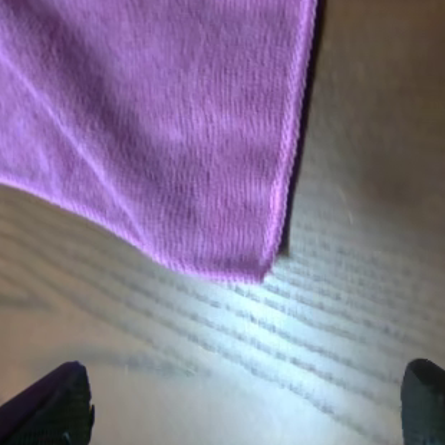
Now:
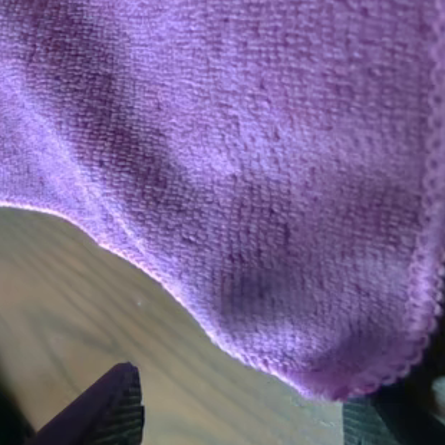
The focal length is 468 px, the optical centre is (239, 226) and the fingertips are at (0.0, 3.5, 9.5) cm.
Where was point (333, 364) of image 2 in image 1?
[229, 256]
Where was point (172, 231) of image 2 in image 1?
[140, 172]
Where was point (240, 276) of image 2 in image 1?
[179, 200]
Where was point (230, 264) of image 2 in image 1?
[174, 193]
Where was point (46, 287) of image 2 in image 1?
out of view
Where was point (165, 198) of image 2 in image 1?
[135, 153]
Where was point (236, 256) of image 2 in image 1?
[178, 188]
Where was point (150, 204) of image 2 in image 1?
[125, 155]
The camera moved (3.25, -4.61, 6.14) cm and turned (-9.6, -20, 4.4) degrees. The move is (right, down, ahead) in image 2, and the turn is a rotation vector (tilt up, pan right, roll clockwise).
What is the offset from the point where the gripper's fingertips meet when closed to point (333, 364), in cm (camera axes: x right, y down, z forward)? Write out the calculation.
In image 1: (229, 256)
Lens distortion: small
Corrected for the turn = (229, 256) rotated by (9.6, 20, -4.4) degrees = (398, 170)
Shift in y = 170 - 364 = -194 px
Pixels from centre = 170 - 226 = -56 px
Depth = (focal length * move down - pixels from centre * move ahead) / shift = (468 * (-4.61) - (-56) * 6.14) / (-194) = (-2157.48 - (-343.84)) / (-194) = -1813.64 / (-194) = 9.3 cm
Right of the camera = (x - centre x) * depth / focal length = (333 - 239) * 9.3 / 468 = 1.9 cm
Down from the camera = (y - centre y) * depth / focal length = (364 - 226) * 9.3 / 468 = 2.7 cm
From the fingertips = (right, down, depth) - fingertips = (1.9, 2.7, 9.3) - (0.0, 3.5, 9.5) = (1.9, -0.8, -0.2) cm
Between the fingers? yes
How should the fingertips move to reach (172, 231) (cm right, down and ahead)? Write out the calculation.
In image 1: (140, 172)
Lens distortion: small
Corrected for the turn = (140, 172) rotated by (9.6, 20, -4.4) degrees = (298, 92)
Shift in y = 92 - 231 = -139 px
Pixels from centre = 92 - 226 = -134 px
Depth = (focal length * move down - pixels from centre * move ahead) / shift = (468 * (-4.61) - (-134) * 6.14) / (-139) = (-2157.48 - (-822.76)) / (-139) = -1334.72 / (-139) = 9.6 cm
Right of the camera = (x - centre x) * depth / focal length = (172 - 239) * 9.6 / 468 = -1.4 cm
Down from the camera = (y - centre y) * depth / focal length = (231 - 226) * 9.6 / 468 = 0.1 cm
From the fingertips = (right, down, depth) - fingertips = (-1.4, 0.1, 9.6) - (0.0, 3.5, 9.5) = (-1.4, -3.4, 0.1) cm
Between the fingers? no
